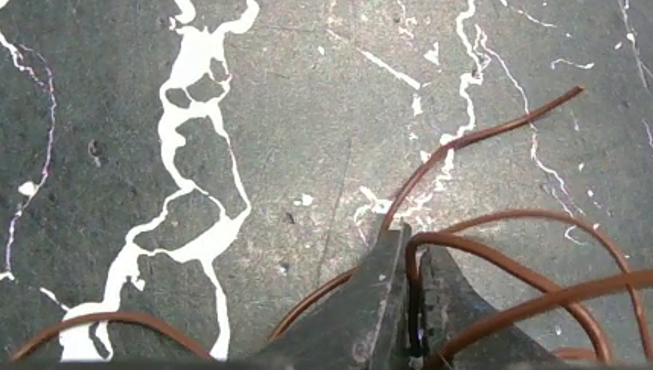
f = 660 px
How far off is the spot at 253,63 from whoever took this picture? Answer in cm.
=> 17 centimetres
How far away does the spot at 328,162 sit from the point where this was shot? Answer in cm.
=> 16 centimetres
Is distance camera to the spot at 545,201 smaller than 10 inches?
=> Yes
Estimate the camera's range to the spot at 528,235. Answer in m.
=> 0.16 metres
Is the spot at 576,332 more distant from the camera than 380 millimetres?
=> No
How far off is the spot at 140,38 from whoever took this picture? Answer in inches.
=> 7 inches
